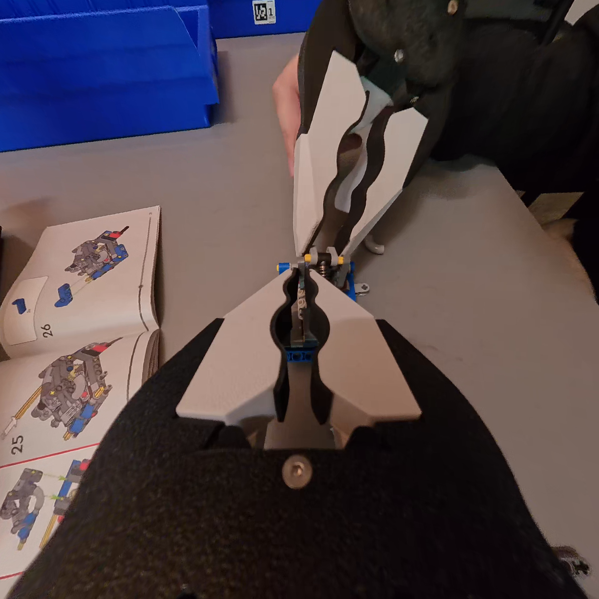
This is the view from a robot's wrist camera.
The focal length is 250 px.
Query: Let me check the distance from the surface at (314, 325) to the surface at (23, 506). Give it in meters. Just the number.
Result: 0.188
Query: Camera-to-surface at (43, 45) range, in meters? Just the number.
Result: 0.217
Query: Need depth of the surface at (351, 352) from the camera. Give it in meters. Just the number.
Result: 0.083
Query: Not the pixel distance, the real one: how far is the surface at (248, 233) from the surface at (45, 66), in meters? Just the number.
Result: 0.240
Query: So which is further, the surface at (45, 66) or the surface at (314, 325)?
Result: surface at (45, 66)
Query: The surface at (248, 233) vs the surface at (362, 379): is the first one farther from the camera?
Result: yes
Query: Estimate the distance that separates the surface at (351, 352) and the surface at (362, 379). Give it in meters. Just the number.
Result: 0.011
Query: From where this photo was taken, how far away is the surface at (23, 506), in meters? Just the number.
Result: 0.136
